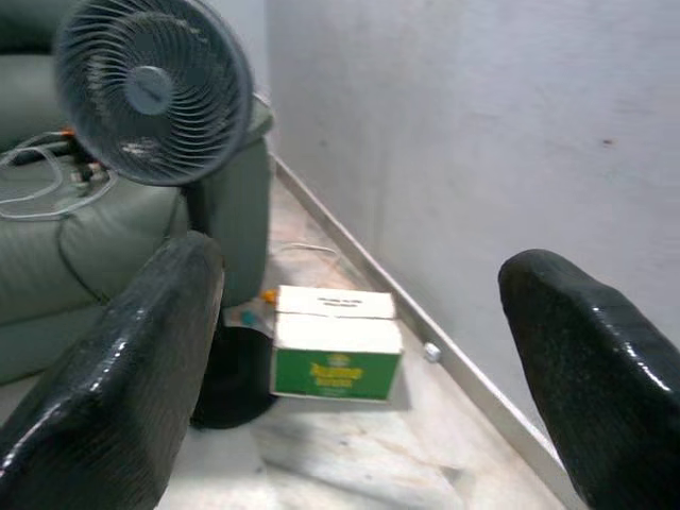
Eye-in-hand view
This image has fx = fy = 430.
What distance separates point (411, 339) from the camera, in millimeters?
1185
What distance separates point (429, 116) from the camera, in millimeters?
954
What distance separates point (579, 490) from the camera, in millimeters?
73
